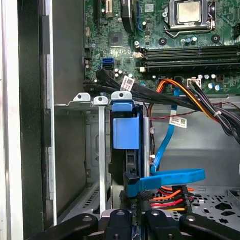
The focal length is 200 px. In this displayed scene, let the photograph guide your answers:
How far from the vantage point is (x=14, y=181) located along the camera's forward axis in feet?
1.185

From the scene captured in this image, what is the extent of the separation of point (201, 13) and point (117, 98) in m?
0.217

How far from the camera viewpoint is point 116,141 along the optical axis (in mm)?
170

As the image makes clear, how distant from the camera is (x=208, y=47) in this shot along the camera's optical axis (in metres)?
0.286

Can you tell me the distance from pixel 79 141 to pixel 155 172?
13.0 centimetres

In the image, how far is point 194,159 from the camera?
31.5 centimetres

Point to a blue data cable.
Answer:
(173, 176)

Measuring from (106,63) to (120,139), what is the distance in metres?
0.175

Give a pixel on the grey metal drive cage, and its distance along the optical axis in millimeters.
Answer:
(93, 150), 333 millimeters

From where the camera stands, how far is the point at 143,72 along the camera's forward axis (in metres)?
0.301

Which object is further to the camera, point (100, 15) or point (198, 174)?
point (100, 15)

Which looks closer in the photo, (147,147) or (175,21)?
(147,147)

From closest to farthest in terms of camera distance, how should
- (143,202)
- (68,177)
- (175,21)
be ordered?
(143,202) < (68,177) < (175,21)

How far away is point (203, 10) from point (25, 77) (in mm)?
263

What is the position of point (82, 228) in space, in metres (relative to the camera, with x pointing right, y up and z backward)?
(-0.018, -0.052, -0.096)

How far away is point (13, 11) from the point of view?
35.9 cm

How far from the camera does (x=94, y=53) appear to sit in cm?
31.5

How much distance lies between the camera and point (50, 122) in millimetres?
168

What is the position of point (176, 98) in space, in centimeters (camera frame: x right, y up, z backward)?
(7.0, 2.8, -25.2)
